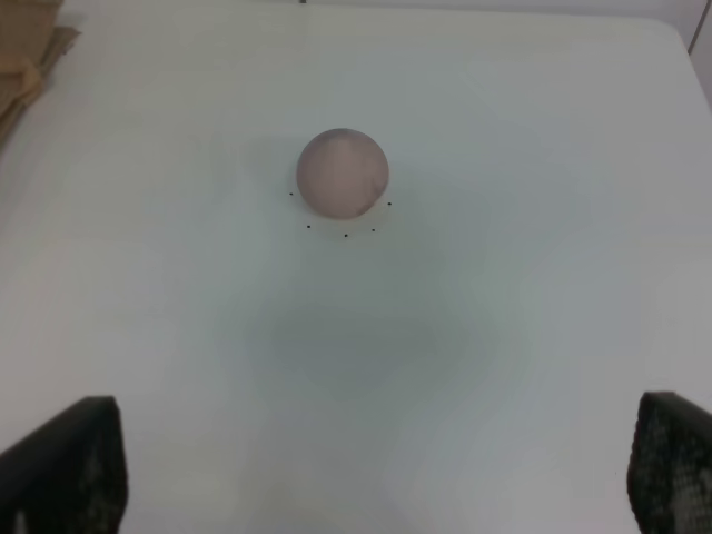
(1) Quick one: depth of the spot at (329, 512)?
Solution: About 14.8 inches.
(2) Which has the lower depth value, the spot at (55, 217) or the spot at (105, 60)?
Solution: The spot at (55, 217), it seems.
(3) Say how much deeper the spot at (692, 80) sits than the spot at (411, 289).
Solution: Around 6.7 inches deeper.
